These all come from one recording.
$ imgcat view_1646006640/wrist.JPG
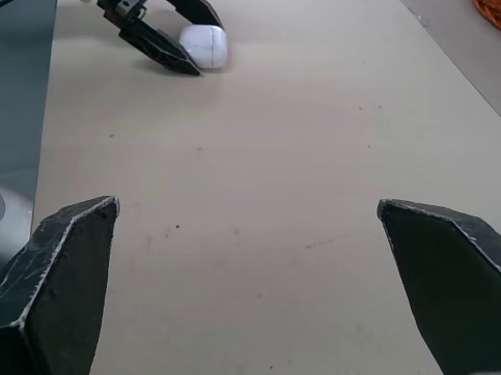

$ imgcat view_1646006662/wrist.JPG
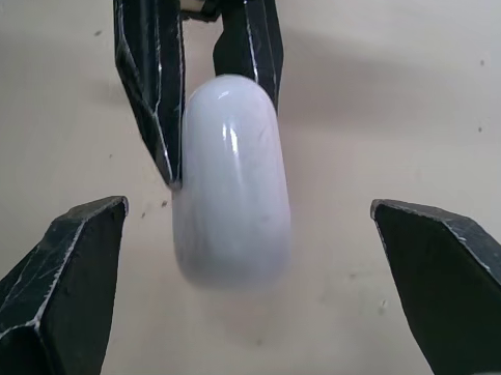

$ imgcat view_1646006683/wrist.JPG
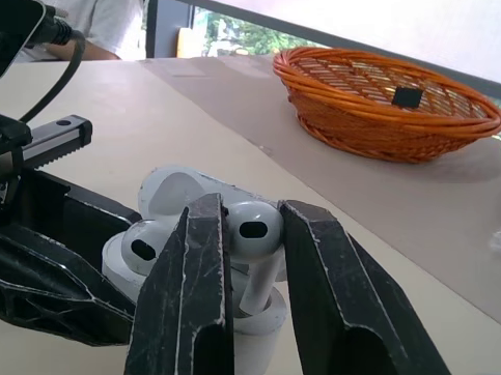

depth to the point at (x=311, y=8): 90cm.
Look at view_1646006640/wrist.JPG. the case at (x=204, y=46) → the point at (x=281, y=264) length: 20cm.
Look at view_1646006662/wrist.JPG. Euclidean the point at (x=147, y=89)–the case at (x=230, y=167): 3cm.
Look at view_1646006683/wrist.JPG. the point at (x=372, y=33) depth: 83cm.
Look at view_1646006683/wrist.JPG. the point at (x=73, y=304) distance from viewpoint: 10cm.
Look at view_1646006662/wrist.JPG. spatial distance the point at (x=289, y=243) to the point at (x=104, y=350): 5cm.
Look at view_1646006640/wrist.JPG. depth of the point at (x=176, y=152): 29cm.
